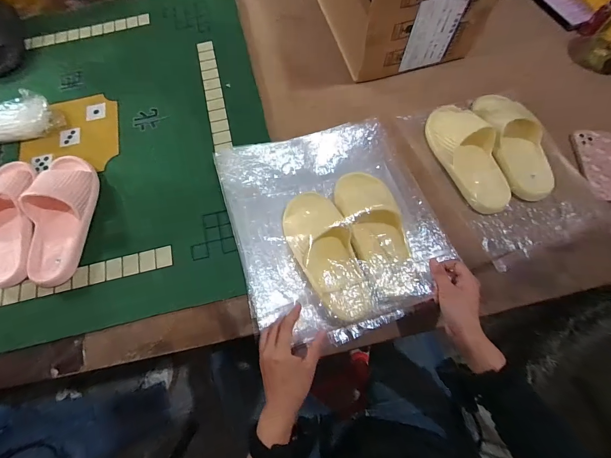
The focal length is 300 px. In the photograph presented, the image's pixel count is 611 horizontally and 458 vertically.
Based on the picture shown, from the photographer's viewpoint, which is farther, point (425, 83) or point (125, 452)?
point (125, 452)

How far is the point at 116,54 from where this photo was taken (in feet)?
2.393

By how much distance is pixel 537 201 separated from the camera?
0.578m

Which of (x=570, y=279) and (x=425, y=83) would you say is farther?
(x=425, y=83)

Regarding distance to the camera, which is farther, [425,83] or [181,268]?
[425,83]

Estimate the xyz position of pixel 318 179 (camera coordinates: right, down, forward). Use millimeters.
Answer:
(26, -100, 607)

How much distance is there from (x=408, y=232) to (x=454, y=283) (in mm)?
130

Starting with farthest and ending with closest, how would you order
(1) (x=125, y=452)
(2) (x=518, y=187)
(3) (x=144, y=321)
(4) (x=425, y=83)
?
(1) (x=125, y=452) > (4) (x=425, y=83) > (2) (x=518, y=187) > (3) (x=144, y=321)

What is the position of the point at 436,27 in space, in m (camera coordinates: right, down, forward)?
(0.262, -0.404, 0.598)

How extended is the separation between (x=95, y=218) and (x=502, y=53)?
44.54 inches

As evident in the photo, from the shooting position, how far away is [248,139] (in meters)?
0.632

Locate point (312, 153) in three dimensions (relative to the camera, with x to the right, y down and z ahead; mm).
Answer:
(15, -156, 614)

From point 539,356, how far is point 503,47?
83.5 centimetres

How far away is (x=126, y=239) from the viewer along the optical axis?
1.835 feet

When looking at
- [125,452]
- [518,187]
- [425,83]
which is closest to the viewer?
[518,187]

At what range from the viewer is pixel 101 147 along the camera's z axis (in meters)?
0.647

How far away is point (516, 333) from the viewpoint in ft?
2.300

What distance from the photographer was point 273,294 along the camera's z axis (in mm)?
511

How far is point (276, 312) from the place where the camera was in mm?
501

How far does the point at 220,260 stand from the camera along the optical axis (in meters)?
0.551

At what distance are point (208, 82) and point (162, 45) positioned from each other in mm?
170

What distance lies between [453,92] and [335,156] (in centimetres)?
30.6

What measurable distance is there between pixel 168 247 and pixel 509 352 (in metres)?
0.817
